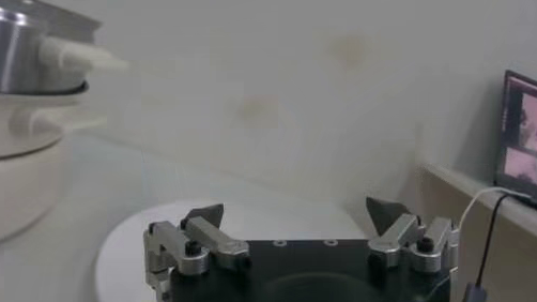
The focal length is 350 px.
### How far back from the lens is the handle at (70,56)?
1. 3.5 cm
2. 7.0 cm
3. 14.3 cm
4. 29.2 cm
4

